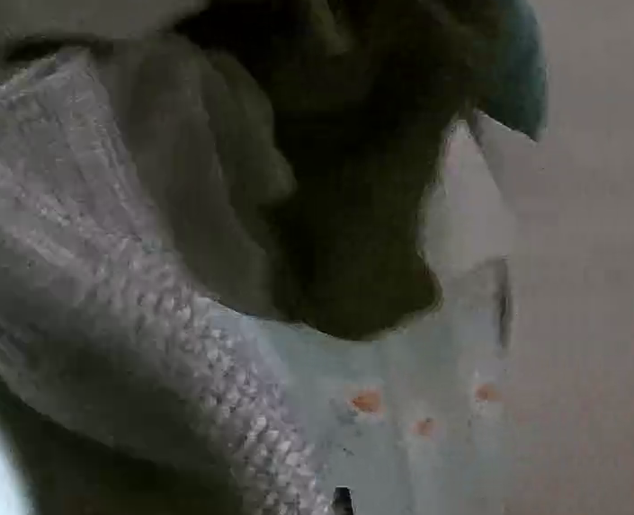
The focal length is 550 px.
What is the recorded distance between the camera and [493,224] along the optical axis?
0.601 meters

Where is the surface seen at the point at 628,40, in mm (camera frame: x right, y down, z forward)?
(659, -511, 1014)

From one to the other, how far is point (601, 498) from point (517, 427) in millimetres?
345

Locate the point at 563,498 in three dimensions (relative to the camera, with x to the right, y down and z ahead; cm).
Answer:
(64.6, 59.2, 123.4)

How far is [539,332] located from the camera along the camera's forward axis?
1.167m

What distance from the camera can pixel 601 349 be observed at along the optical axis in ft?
3.780

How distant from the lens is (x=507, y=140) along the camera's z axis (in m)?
1.105

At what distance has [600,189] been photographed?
109.0 centimetres

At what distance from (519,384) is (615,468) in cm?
38.1

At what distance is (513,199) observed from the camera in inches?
44.35

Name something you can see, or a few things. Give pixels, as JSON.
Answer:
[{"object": "grey sweater", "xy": [100, 265]}]

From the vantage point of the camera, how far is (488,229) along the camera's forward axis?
1.919 feet

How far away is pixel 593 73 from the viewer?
3.430 ft
